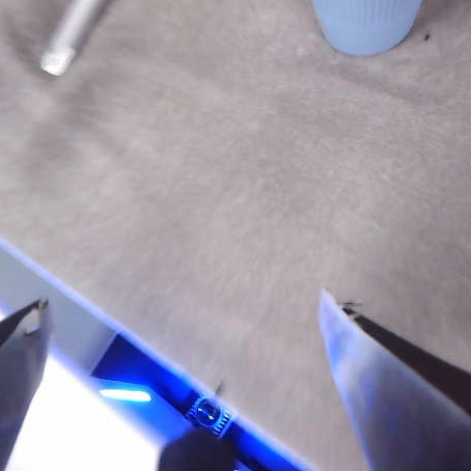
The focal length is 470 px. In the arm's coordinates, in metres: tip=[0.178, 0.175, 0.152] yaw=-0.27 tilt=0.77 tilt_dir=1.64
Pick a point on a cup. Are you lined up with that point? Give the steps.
Cup: at (365, 8)
Where the gripper would land, going straight down: (267, 351)
Offset right in the picture ≈ 0.069 m
Offset up in the picture ≈ 0.166 m
Picture right, in the arm's axes = (cos(yaw), sin(yaw)) = (cos(-0.27), sin(-0.27)) = (0.964, -0.267)
Picture up, in the arm's axes = (-sin(yaw), cos(yaw)) = (0.267, 0.964)
Move = offset right × picture right + offset up × picture up = 0.069 × (0.964, -0.267) + 0.166 × (0.267, 0.964) = (0.111, 0.142) m
Target = tip + move = (0.178, 0.175) + (0.111, 0.142) = (0.289, 0.317) m
Length of the move = √(0.111² + 0.142²) = 0.180 m
Lined up (within 0.02 m)? 0.180 ≥ 0.02, so no
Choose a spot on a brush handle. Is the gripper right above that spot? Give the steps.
Brush handle: at (80, 20)
Where the gripper would land, going straight down: (267, 351)
Offset right in the picture ≈ -0.136 m
Offset up in the picture ≈ 0.260 m
Picture right, in the arm's axes = (cos(yaw), sin(yaw)) = (cos(-0.27), sin(-0.27)) = (0.964, -0.267)
Picture up, in the arm's axes = (-sin(yaw), cos(yaw)) = (0.267, 0.964)
Move = offset right × picture right + offset up × picture up = -0.136 × (0.964, -0.267) + 0.260 × (0.267, 0.964) = (-0.062, 0.287) m
Target = tip + move = (0.178, 0.175) + (-0.062, 0.287) = (0.116, 0.462) m
Length of the move = √((-0.062)² + 0.287²) = 0.294 m
Lined up (within 0.02 m)? 0.294 ≥ 0.02, so no
